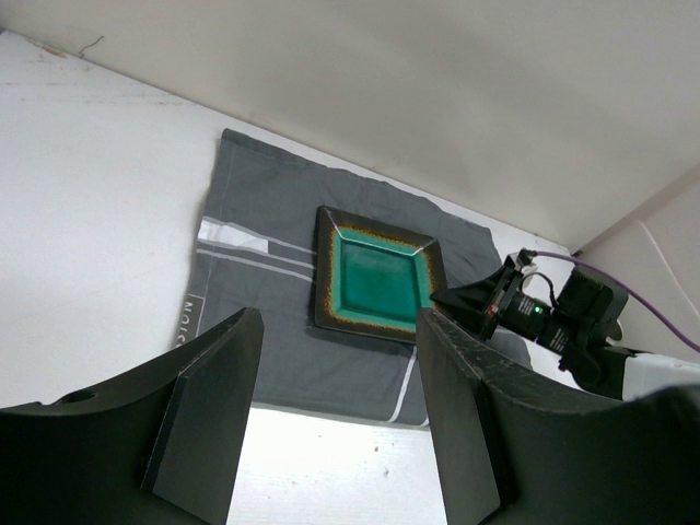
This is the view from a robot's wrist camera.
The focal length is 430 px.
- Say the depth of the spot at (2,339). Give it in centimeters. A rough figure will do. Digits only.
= 37
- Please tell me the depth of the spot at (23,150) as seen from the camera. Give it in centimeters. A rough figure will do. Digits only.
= 47
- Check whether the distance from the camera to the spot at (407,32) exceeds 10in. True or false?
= true
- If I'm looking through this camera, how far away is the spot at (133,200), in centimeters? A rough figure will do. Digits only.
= 51
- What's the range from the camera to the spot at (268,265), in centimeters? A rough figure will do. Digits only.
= 54
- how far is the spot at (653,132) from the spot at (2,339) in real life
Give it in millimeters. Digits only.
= 964
